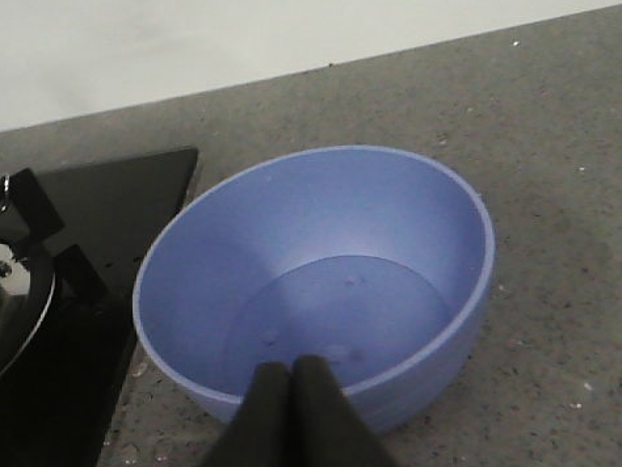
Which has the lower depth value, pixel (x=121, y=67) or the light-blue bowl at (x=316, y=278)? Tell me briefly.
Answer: the light-blue bowl at (x=316, y=278)
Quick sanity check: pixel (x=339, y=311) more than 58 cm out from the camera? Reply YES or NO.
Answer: NO.
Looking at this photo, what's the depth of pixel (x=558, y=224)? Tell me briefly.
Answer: Looks like 34.3 cm.
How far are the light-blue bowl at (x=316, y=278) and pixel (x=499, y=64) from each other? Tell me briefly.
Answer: ~25.1 cm
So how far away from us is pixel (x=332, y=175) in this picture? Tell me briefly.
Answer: I'd say 32.1 cm.
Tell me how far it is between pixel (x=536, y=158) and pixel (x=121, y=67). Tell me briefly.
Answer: Looks like 37.3 cm.
